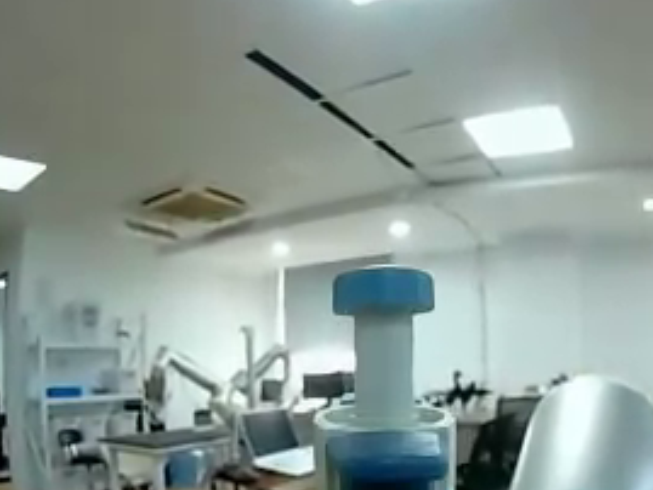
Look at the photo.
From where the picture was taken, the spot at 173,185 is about 3.99m away.
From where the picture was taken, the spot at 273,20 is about 2.14m away.
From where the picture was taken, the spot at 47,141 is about 3.01m away.
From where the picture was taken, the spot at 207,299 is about 6.02m away.
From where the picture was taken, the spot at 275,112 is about 2.98m away.
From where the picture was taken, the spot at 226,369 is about 5.96m away.
